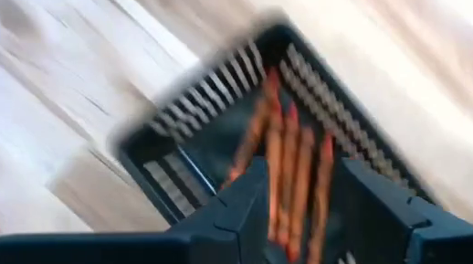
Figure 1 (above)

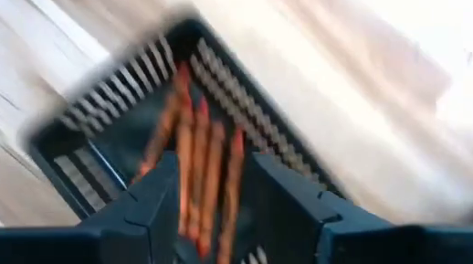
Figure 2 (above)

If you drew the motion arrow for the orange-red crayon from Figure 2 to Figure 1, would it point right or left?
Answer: right
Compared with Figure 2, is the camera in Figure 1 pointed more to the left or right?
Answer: left
